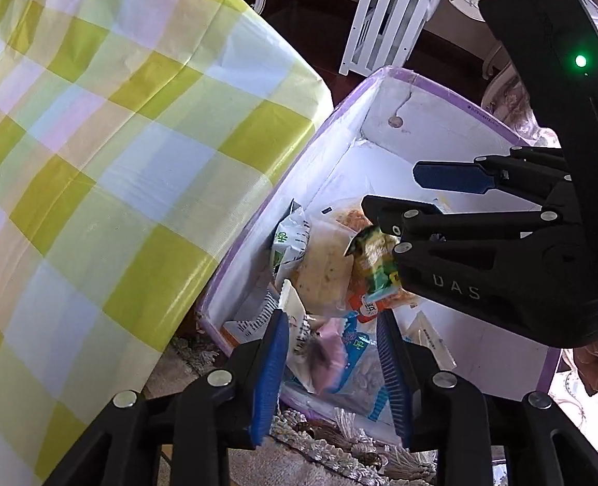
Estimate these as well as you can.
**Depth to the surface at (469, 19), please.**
113.5 centimetres

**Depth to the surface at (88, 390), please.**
12.2 centimetres

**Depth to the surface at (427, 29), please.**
131.3 centimetres

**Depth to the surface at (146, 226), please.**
16.1 centimetres

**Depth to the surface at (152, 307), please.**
14.5 centimetres

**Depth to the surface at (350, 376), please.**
23.6 centimetres

